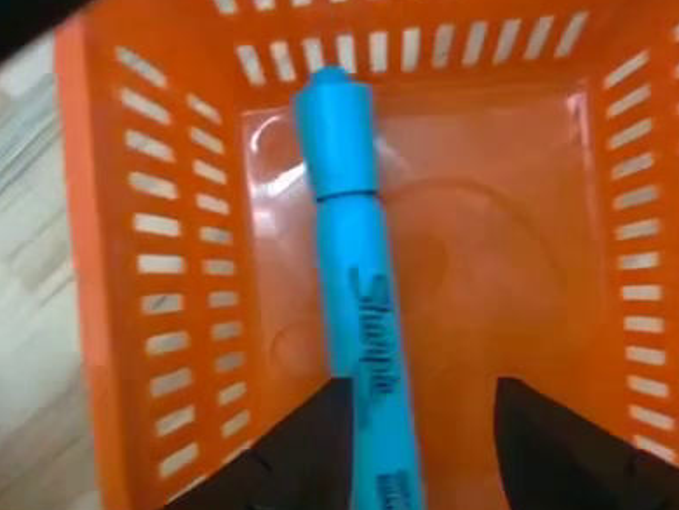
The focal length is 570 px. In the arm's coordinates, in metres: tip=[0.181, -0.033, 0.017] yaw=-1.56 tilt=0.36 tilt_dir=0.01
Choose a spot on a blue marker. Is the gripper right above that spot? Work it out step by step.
Blue marker: pixel (335, 100)
Where the gripper would land: (417, 386)
Error right in the picture ≈ -0.019 m
Error up in the picture ≈ 0.064 m
Picture right, in the arm's axes = (cos(yaw), sin(yaw)) = (cos(-1.56), sin(-1.56)) = (0.011, -1.000)
Picture up, in the arm's axes = (-sin(yaw), cos(yaw)) = (1.000, 0.011)
Move = error right · picture right + error up · picture up = -0.019 · (0.011, -1.000) + 0.064 · (1.000, 0.011) = (0.064, 0.020) m
Target = tip + move = (0.181, -0.033) + (0.064, 0.020) = (0.245, -0.013) m
Length of the move = √(0.064² + 0.020²) = 0.067 m
Lined up (within 0.02 m)? 0.067 ≥ 0.02, so no
